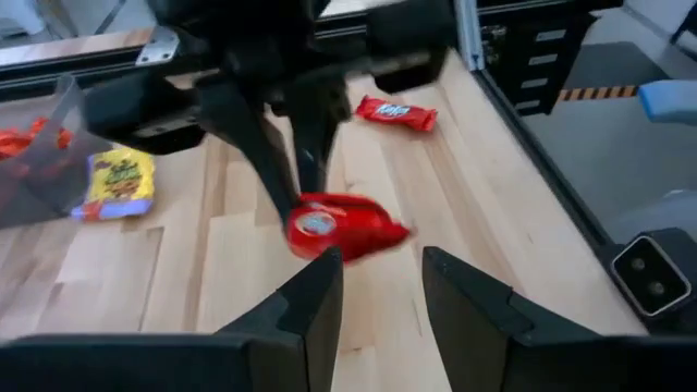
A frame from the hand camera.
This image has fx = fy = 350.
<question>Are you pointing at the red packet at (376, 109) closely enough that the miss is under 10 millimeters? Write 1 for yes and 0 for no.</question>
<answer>0</answer>
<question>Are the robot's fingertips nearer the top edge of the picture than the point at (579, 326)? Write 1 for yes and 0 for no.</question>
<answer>1.</answer>
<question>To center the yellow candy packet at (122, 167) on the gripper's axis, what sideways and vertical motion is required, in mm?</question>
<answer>Left 246 millimeters; down 36 millimeters.</answer>
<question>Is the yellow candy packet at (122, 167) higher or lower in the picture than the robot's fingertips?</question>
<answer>Higher.</answer>
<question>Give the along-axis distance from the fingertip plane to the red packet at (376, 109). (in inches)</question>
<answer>12 inches.</answer>
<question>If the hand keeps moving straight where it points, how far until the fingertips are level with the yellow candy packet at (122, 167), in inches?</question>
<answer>10 inches.</answer>
